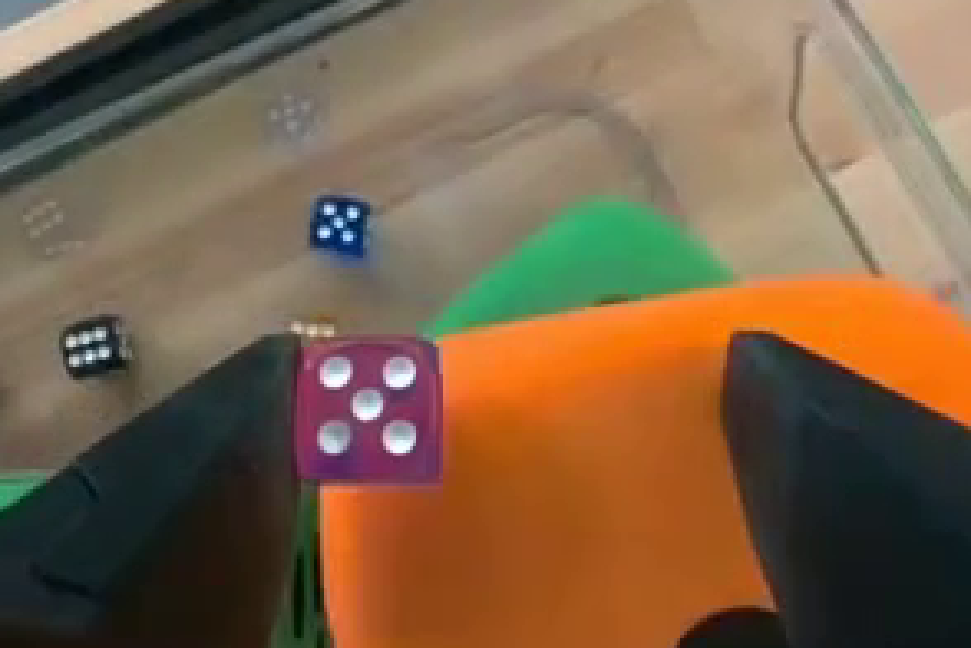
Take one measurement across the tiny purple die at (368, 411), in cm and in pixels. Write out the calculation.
Physical size ≈ 1.3 cm
Opposite edges: (368, 338), (368, 481)
Size in the image = 481 − 338 = 143 px
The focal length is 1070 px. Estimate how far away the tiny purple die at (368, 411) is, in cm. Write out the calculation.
Depth = focal length × physical size ÷ size in the image = 1070 × 1.3 ÷ 143 = 9.7 cm
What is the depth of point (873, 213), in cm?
27.8
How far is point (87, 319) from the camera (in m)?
0.280
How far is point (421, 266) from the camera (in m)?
0.279
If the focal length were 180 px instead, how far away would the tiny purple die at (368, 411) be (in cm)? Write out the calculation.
Depth = focal length × physical size ÷ size in the image = 180 × 1.3 ÷ 143 = 1.6 cm
